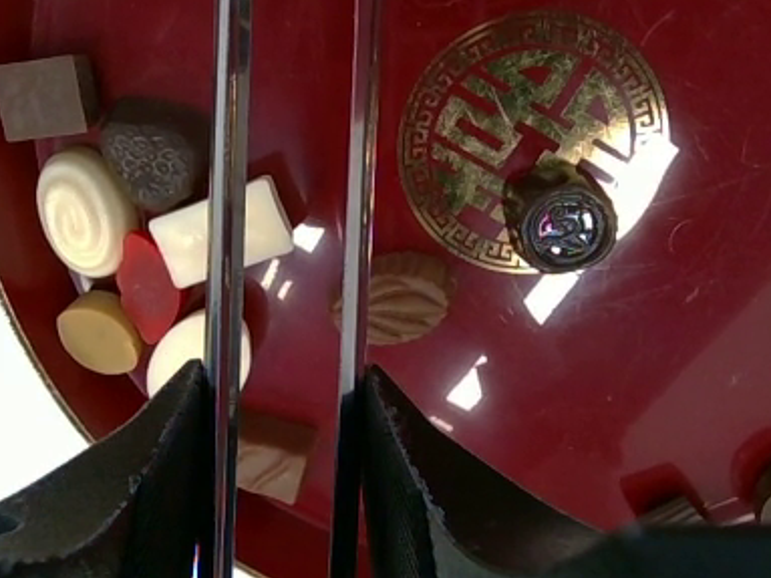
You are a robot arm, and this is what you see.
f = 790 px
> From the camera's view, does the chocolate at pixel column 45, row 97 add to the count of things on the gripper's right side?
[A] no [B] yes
[A] no
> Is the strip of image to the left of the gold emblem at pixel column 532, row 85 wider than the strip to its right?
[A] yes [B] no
[A] yes
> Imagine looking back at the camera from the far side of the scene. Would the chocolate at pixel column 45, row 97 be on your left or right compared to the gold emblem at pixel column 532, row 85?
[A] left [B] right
[B] right
